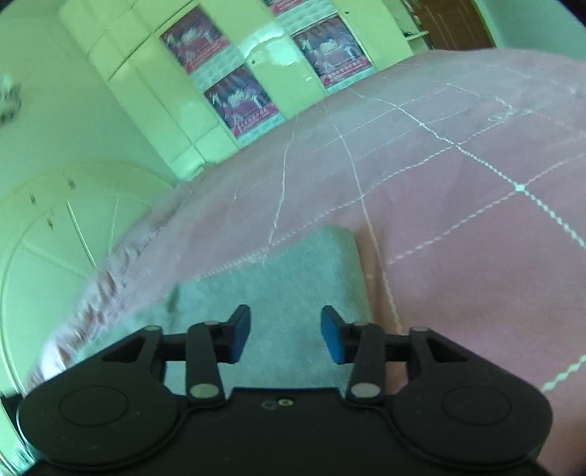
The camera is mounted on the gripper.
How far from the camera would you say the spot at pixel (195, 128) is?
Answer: roughly 1.9 m
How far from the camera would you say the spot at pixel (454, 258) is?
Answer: roughly 0.2 m
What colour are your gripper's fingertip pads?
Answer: Blue
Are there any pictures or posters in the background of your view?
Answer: Yes, there are colourful pictures on the pale panels in the background.
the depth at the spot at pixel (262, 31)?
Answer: roughly 1.4 m
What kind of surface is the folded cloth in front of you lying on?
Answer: It is lying on a bed with a pinkish quilted cover that has pale stitched lines.
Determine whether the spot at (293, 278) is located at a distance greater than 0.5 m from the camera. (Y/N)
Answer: N
